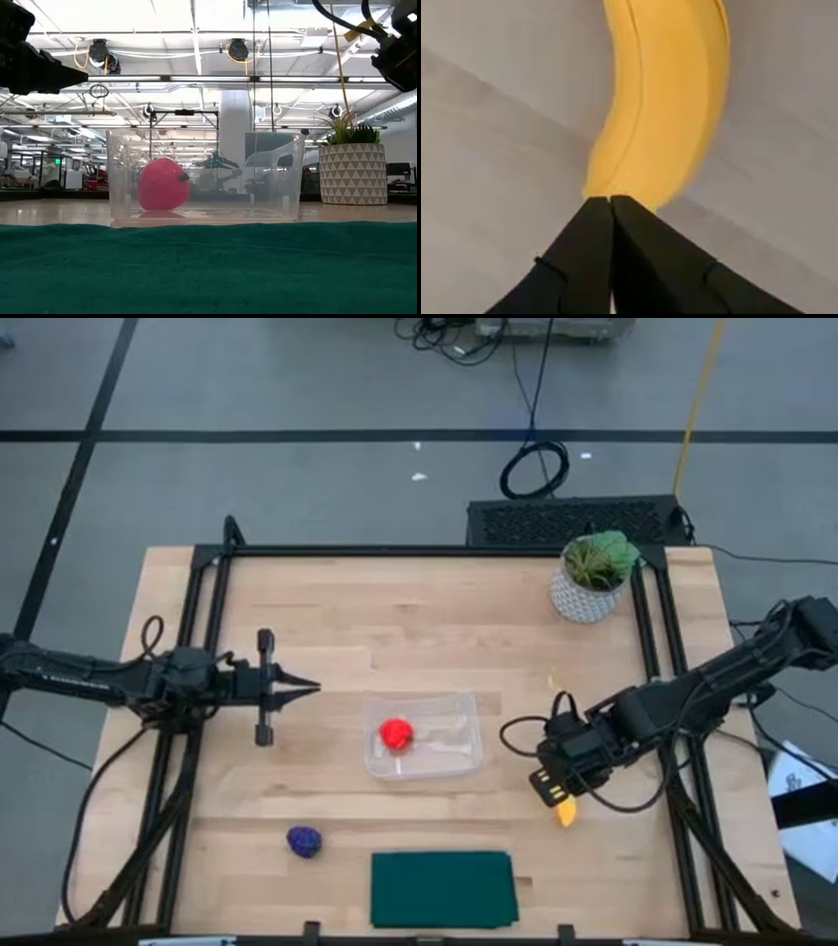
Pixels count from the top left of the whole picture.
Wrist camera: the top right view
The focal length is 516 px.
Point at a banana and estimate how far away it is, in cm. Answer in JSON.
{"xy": [659, 78], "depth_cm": 14.8}
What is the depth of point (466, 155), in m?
0.21
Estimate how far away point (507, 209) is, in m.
0.22
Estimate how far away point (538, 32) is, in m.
0.18
